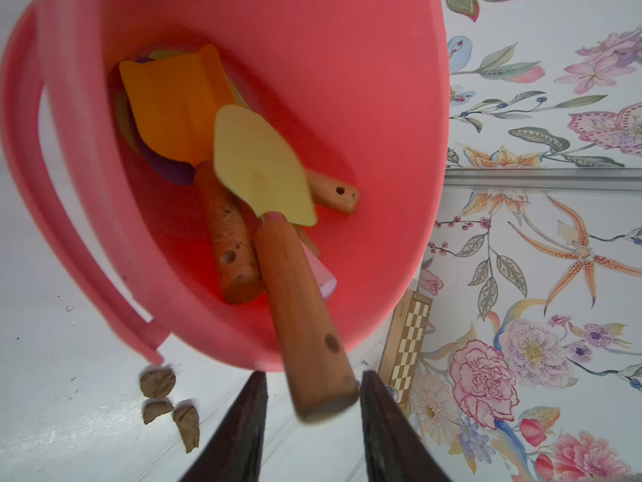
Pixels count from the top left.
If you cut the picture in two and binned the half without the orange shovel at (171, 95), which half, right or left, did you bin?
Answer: Right.
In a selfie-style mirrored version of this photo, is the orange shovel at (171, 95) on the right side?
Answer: Yes.
